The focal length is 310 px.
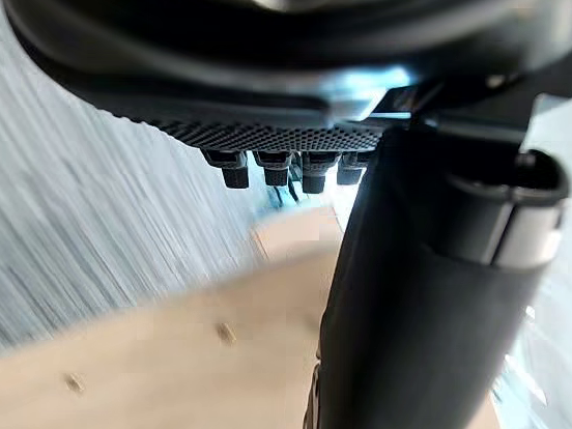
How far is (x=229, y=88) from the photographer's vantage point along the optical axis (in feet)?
0.165

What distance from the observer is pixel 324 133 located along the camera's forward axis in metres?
0.070

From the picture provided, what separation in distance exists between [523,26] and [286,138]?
47 millimetres

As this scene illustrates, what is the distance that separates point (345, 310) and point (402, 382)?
0.016m

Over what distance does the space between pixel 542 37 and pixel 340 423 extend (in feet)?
0.250

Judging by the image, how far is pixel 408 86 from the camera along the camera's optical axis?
0.050 m

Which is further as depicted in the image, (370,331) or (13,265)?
(13,265)

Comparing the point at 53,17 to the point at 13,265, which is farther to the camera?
the point at 13,265

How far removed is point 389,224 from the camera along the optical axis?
5.0 cm

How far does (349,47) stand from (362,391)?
0.195 ft

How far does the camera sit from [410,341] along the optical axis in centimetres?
5.1

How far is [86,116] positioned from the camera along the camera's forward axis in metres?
1.294

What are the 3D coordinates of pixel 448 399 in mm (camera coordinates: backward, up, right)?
(-53, -34, 30)

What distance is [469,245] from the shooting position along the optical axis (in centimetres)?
4.4

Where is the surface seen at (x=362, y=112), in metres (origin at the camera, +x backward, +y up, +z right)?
(-0.054, 0.017, 0.013)

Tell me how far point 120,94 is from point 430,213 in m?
0.053

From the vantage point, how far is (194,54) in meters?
0.047

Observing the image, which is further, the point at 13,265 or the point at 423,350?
the point at 13,265

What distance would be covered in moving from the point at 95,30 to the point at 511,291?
2.84 inches

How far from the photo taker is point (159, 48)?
47 mm

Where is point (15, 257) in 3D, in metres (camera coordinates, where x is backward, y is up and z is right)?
(-0.818, -0.112, -0.697)
